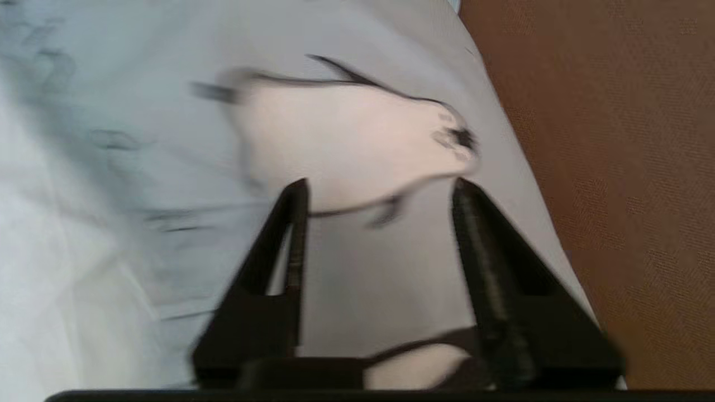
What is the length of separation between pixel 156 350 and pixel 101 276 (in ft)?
0.16

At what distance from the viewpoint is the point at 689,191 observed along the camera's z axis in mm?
306

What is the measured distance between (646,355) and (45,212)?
1.594 ft

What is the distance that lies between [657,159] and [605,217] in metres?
0.07

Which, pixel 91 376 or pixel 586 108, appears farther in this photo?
pixel 586 108

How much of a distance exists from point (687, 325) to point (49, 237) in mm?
483

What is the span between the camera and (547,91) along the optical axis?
363 mm

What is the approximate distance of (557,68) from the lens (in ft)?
1.16

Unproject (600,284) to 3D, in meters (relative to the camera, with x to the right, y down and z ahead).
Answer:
(0.241, 0.082, 0.357)

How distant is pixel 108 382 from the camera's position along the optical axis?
171 mm

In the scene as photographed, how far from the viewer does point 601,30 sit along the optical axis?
329 mm

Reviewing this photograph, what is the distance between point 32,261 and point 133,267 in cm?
4.5

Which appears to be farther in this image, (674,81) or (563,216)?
(563,216)

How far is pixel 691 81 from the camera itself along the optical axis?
0.30 m

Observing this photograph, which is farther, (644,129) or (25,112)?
(644,129)

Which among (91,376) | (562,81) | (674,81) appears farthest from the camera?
(562,81)

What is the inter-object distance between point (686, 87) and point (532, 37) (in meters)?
0.14

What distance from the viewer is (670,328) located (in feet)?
1.07

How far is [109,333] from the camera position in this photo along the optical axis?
0.595ft

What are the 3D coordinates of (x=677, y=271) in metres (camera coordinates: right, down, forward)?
(0.285, 0.062, 0.318)

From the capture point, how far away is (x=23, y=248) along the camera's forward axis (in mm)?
182

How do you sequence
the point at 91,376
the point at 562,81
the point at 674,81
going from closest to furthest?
the point at 91,376 → the point at 674,81 → the point at 562,81

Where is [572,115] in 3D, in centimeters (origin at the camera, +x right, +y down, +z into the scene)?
(21.1, -8.5, 35.2)
